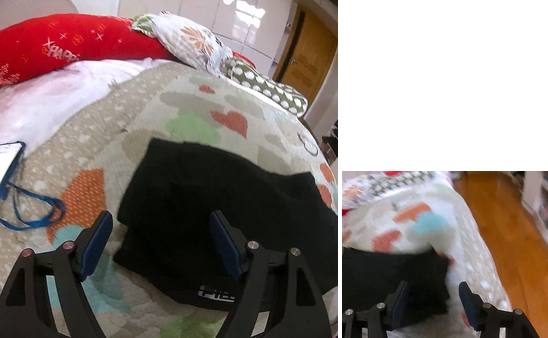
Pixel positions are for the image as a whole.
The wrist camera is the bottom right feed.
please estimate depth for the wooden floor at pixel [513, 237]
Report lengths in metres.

0.898 m.

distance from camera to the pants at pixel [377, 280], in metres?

0.187 m.

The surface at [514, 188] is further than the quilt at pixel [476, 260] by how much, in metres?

1.267 m.

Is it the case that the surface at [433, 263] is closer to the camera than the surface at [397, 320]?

No.

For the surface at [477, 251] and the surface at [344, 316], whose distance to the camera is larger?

The surface at [477, 251].

